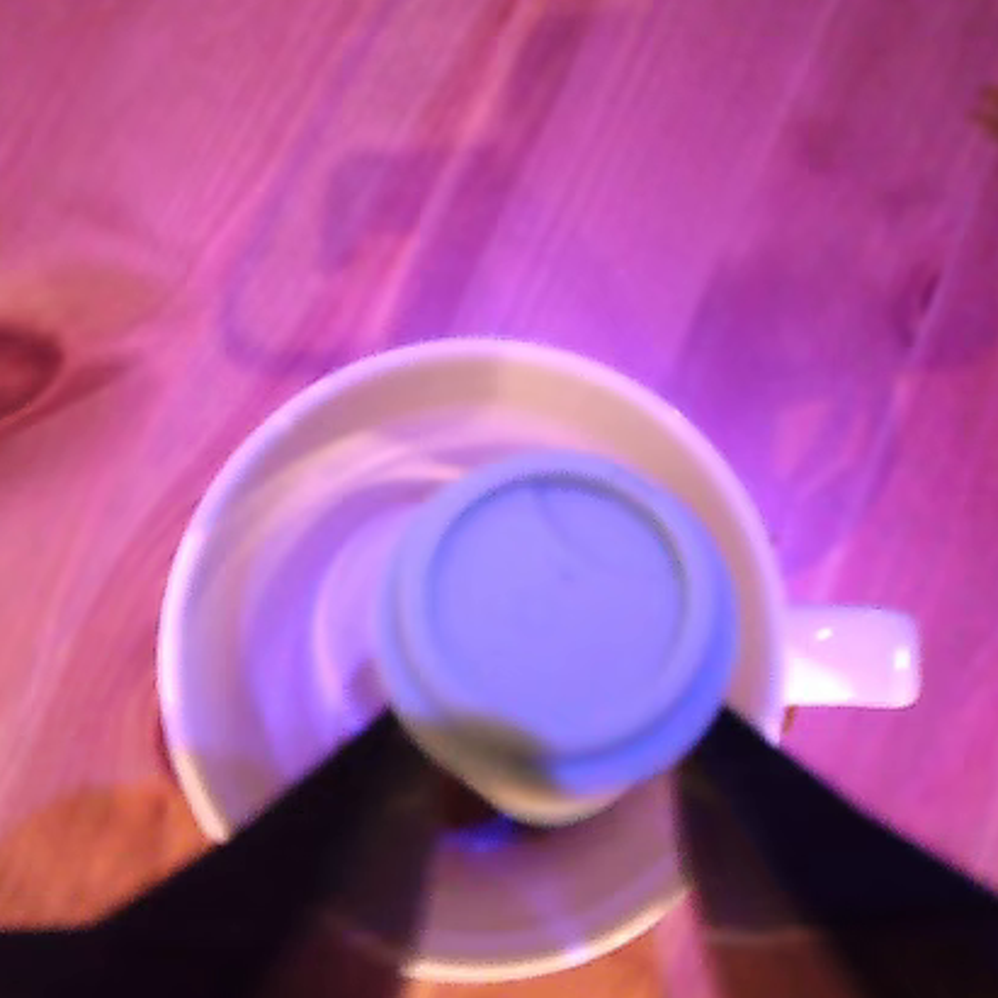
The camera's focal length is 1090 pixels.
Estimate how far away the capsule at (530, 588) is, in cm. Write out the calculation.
Physical size ~ 3.1 cm
Edges: (463, 479), (647, 777)
Apparent size = sqrt((647 - 463)**2 + (777 - 479)**2) = 350 px
Distance = focal length * physical size / apparent size = 1090 * 3.1 / 350 = 9.7 cm
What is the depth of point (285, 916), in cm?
7.9
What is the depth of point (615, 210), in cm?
23.9
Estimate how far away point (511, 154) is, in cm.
24.1
